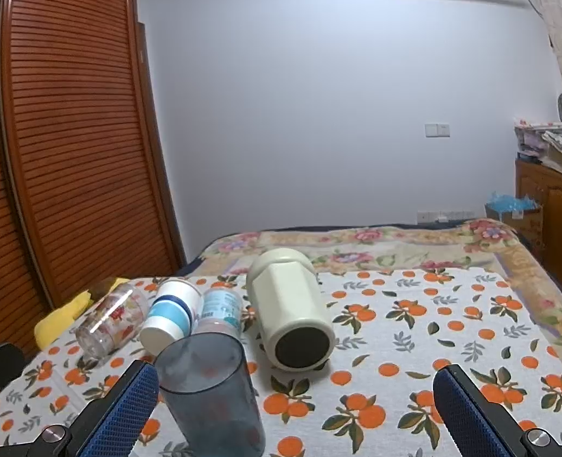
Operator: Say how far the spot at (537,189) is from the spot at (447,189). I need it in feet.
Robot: 2.1
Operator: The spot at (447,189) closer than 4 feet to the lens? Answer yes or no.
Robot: No
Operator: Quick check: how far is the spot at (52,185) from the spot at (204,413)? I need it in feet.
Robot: 3.2
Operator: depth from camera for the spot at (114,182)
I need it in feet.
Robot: 3.8
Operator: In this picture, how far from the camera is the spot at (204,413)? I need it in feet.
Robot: 0.6
